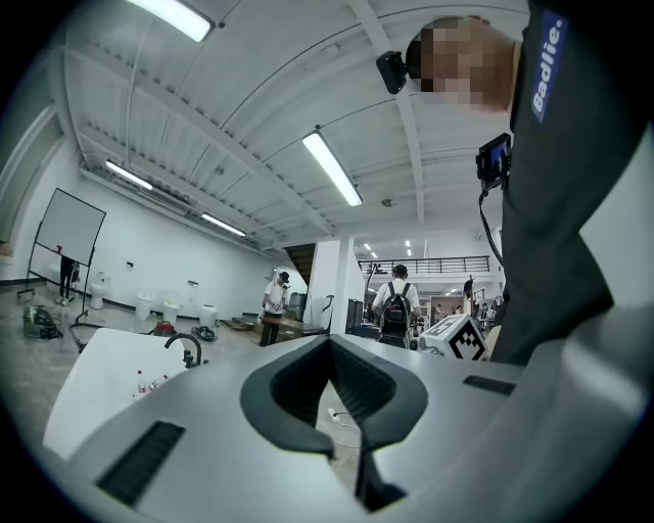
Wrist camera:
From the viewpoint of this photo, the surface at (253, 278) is 5.33m away.
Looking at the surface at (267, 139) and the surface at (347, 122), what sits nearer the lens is the surface at (347, 122).
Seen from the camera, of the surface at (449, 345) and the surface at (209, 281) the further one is the surface at (209, 281).
